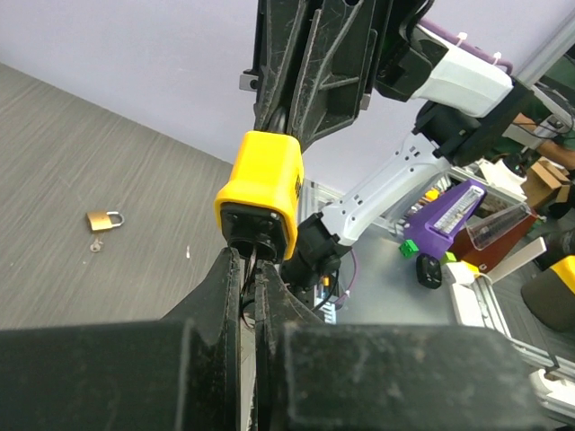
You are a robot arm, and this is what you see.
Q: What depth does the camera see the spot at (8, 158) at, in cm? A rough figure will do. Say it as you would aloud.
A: Sixty-one centimetres
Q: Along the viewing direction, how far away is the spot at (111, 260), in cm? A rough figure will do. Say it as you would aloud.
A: Fifty-eight centimetres
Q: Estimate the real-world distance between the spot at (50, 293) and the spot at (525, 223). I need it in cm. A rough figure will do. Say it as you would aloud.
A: Ninety-seven centimetres
